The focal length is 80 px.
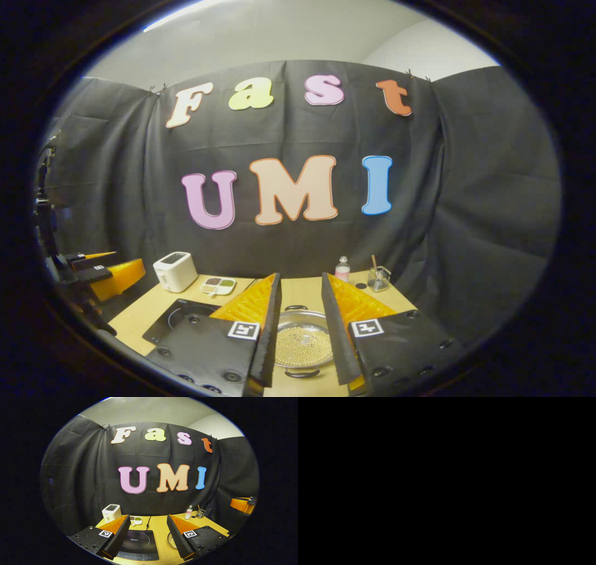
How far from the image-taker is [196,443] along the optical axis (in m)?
0.679

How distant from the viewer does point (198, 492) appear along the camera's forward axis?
2.411 feet

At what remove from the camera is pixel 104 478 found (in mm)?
701

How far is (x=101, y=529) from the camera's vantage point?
6.6 cm

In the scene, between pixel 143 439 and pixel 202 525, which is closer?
pixel 202 525

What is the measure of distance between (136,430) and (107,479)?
2.359ft

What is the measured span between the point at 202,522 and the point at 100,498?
1.161 m

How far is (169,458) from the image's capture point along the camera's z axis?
2.272 ft

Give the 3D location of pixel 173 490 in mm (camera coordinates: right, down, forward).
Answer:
(246, 88, 728)

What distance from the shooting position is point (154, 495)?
731mm

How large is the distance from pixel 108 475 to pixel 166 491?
0.628 m

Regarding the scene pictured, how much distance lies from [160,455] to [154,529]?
0.786 meters

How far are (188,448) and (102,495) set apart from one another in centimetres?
116.6

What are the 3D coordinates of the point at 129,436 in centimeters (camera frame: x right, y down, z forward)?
(-22.6, -59.7, 67.2)

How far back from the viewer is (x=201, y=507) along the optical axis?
0.753 m

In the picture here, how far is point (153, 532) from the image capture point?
0.483 meters

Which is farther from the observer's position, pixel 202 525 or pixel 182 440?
pixel 182 440

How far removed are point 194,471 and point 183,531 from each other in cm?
81.3

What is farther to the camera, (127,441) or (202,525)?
(127,441)

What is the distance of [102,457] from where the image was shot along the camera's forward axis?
2.246ft

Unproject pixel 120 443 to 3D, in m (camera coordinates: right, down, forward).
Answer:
(-0.318, -0.503, 0.677)
